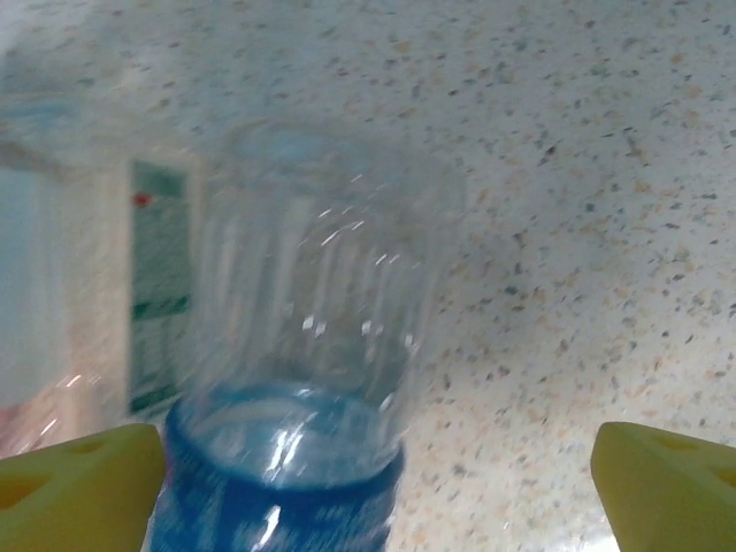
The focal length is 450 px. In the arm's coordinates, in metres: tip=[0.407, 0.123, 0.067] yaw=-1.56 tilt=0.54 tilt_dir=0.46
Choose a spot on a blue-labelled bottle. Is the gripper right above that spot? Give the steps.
Blue-labelled bottle: pixel (305, 345)
Where the gripper would land: (417, 392)
Error right in the image ≈ -0.039 m
Error up in the image ≈ 0.014 m
Image right, in the arm's axes = (cos(yaw), sin(yaw)) = (cos(-1.56), sin(-1.56)) = (0.011, -1.000)
Image up, in the arm's axes = (-sin(yaw), cos(yaw)) = (1.000, 0.011)
Move = error right * image right + error up * image up = -0.039 * (0.011, -1.000) + 0.014 * (1.000, 0.011) = (0.014, 0.039) m
New position = tip + move = (0.407, 0.123) + (0.014, 0.039) = (0.421, 0.162) m
Distance to move = sqrt(0.014^2 + 0.039^2) = 0.041 m
Lined up (within 0.02 m)? 0.041 >= 0.02, so no
